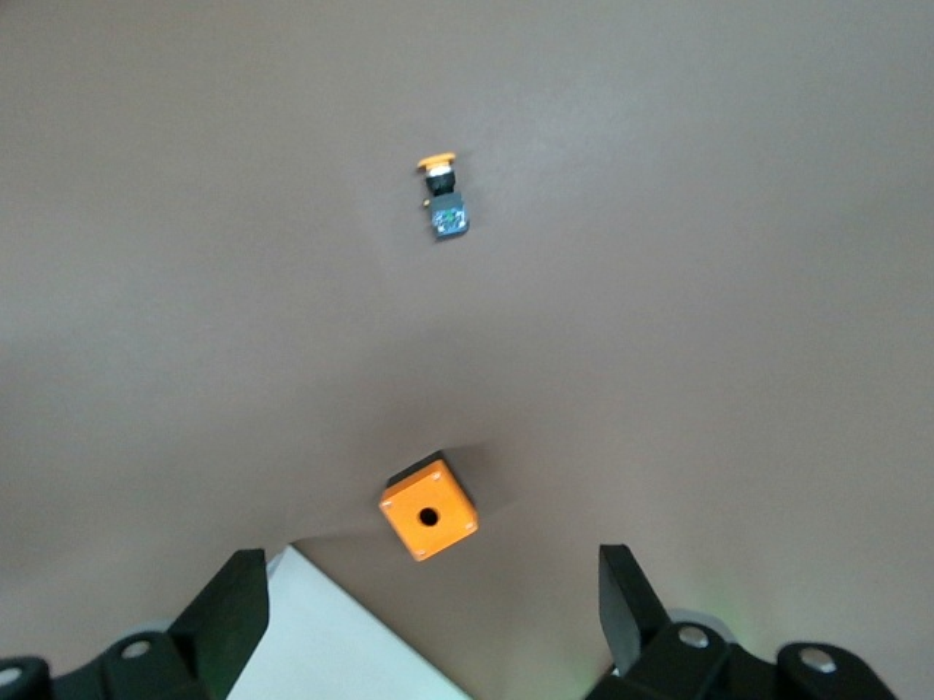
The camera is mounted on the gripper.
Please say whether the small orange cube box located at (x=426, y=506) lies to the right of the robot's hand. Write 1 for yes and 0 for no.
0
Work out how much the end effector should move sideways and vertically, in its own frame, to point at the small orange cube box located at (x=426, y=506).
Move 3.0cm to the left and 14.6cm down.
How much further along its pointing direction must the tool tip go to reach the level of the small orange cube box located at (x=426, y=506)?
About 40.1cm, forward only.
